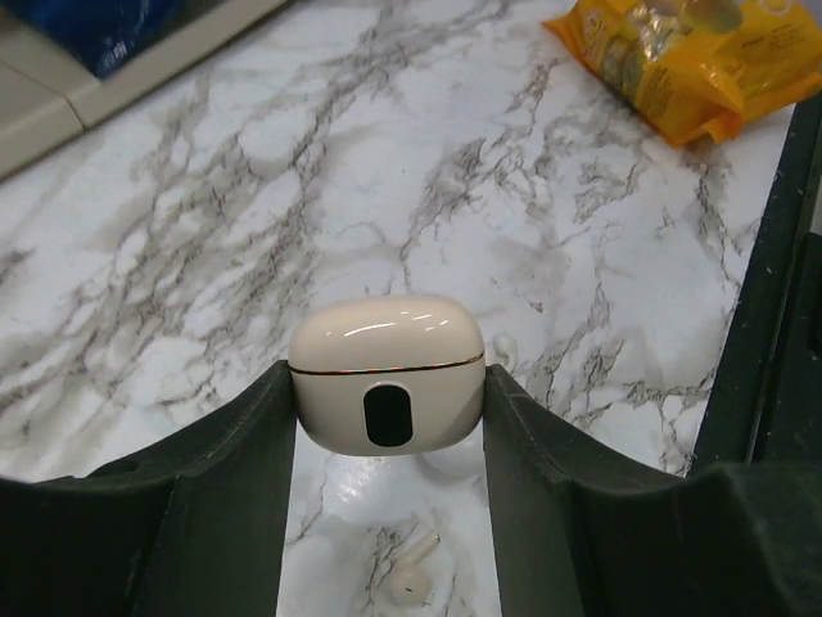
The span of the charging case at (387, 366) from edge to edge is 5.1 cm.
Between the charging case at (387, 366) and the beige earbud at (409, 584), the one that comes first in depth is the charging case.
